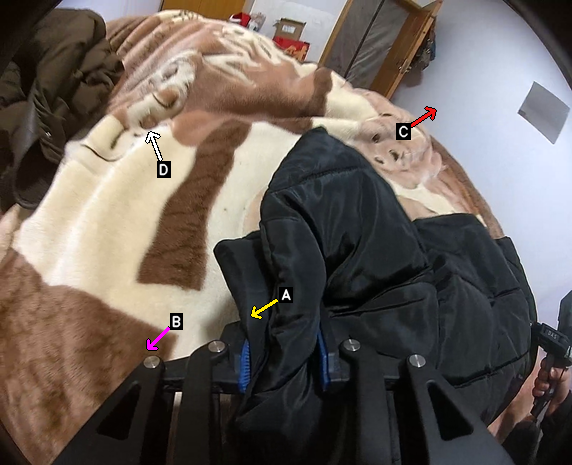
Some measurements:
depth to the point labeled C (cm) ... 141.6
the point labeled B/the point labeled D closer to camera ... point labeled B
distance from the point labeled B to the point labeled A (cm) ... 13.2
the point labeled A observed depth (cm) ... 8.2
